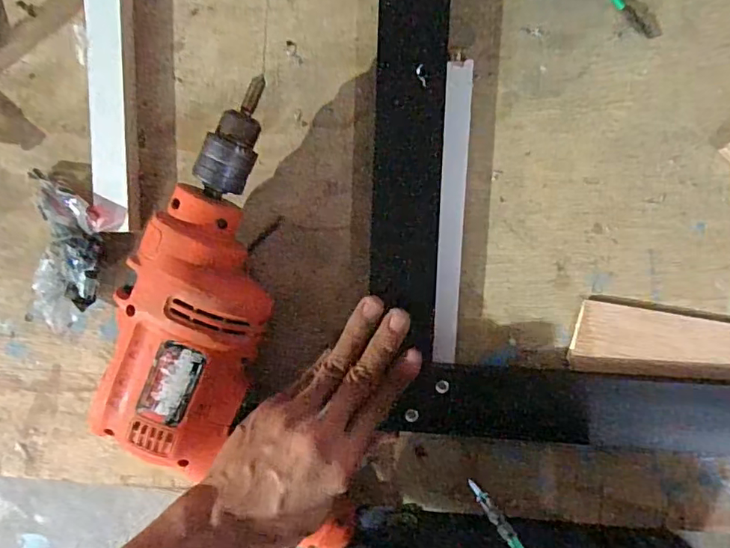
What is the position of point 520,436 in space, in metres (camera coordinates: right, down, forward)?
(0.109, 0.114, 0.379)

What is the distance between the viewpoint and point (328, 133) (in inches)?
14.82

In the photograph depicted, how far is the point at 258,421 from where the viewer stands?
33.2 centimetres

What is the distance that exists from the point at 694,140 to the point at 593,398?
183mm

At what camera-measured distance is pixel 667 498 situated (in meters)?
0.370

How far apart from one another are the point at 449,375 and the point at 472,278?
0.068 m

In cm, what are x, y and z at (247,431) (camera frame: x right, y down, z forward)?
(-7.2, 9.6, 33.1)

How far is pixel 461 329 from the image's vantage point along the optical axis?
1.222ft

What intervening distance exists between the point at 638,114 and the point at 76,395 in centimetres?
44.5

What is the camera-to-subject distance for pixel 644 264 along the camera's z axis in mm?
361

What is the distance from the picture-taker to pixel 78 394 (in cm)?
40.7

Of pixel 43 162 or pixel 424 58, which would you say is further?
pixel 43 162

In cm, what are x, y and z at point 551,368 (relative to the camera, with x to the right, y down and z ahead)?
(12.9, 6.5, 37.2)

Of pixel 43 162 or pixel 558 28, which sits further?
pixel 43 162

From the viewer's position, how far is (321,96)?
374 millimetres

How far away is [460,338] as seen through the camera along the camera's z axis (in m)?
0.373

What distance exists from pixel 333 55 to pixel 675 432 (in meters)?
0.346

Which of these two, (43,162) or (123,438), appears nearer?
(123,438)

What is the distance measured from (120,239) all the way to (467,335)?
0.249 m

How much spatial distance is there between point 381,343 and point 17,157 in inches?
11.57

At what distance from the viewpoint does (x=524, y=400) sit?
37.6 cm
